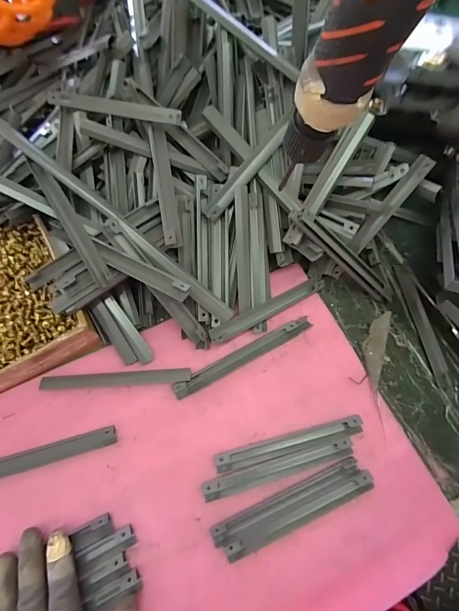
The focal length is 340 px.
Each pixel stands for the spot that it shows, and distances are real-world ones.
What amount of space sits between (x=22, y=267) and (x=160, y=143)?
18.9cm

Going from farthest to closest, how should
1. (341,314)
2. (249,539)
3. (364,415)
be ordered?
(341,314), (364,415), (249,539)

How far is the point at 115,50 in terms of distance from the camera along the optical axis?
36.3 cm

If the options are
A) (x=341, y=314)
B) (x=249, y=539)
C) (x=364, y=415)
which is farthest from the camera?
(x=341, y=314)

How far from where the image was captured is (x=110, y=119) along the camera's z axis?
13.61 inches

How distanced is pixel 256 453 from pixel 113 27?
19.60 inches

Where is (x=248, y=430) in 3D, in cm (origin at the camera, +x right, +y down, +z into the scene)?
(1.8, 12.4, 33.4)

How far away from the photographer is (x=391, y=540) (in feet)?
0.982

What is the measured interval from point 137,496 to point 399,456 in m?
0.251

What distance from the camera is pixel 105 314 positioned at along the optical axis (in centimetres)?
34.4

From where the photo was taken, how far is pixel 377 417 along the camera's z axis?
1.115 feet

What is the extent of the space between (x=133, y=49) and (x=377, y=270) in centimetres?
37.8

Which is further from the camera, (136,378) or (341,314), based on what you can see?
(341,314)

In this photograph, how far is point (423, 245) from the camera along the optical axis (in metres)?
0.419

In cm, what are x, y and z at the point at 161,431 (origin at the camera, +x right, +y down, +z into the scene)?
(-6.6, 12.3, 33.1)

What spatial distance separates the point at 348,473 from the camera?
320mm

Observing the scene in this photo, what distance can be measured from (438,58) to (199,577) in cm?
53.2

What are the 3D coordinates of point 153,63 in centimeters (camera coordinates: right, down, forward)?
(-8.6, -27.4, 38.3)

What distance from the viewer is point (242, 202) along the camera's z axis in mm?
347

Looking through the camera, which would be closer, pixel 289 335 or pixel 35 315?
pixel 35 315

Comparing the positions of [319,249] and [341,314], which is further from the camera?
[341,314]

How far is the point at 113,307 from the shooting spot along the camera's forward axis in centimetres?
34.7

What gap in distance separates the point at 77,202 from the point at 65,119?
3.64 inches
